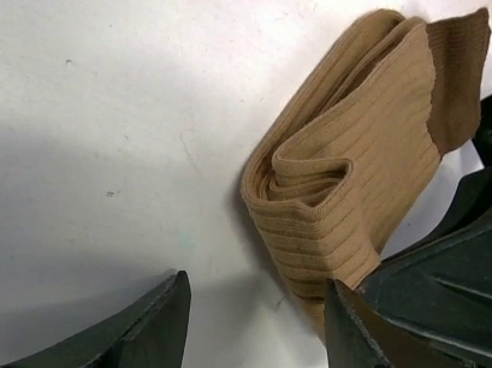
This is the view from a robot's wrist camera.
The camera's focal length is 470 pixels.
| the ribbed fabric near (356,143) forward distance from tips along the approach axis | 51 mm |
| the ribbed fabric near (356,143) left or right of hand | right |
